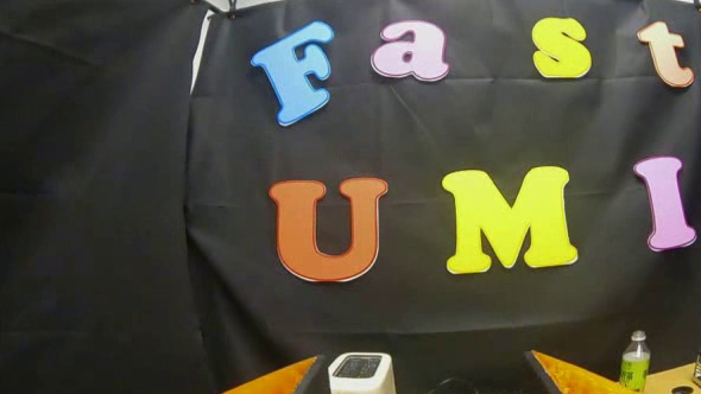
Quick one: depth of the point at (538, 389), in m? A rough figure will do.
0.11 metres
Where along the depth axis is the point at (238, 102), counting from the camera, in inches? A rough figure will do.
43 inches
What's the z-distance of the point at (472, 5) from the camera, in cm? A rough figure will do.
102 centimetres
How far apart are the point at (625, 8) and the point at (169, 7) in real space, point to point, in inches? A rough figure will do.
61 inches
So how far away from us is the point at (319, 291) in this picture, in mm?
954 millimetres
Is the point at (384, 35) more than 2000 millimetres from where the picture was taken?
no
